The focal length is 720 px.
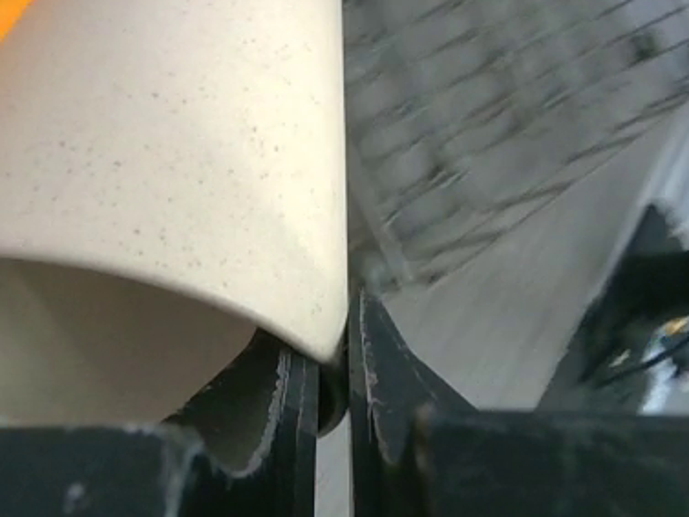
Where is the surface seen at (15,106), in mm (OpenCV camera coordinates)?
(-49, -23, 106)

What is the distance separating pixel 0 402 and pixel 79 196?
72 mm

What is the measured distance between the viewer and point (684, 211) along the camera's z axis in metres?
0.76

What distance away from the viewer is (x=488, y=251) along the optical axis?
574 mm

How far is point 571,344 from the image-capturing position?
24.10 inches

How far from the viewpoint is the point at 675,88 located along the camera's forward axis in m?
0.79

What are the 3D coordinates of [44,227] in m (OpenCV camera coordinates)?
(-0.038, -0.004, 0.091)

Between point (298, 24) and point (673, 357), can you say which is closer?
point (298, 24)

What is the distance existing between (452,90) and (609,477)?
0.57 m

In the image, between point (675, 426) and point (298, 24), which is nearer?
point (675, 426)

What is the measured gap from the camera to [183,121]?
0.11m

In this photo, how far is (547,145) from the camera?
63.7 cm

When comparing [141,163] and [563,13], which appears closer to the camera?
[141,163]

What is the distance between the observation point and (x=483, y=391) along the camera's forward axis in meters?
0.55

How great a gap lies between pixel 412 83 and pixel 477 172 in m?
0.09

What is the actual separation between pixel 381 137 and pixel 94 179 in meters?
0.44

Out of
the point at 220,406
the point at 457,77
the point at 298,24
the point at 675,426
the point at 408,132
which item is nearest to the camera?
the point at 675,426

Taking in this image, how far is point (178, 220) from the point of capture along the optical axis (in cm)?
9.8

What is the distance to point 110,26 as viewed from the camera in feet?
0.39

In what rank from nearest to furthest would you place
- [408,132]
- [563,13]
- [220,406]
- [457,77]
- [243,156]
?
1. [220,406]
2. [243,156]
3. [408,132]
4. [457,77]
5. [563,13]

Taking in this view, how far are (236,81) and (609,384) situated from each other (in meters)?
0.59

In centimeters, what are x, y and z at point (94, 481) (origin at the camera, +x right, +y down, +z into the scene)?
(-1.1, 1.0, 3.3)

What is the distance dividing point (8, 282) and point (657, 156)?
0.72 meters
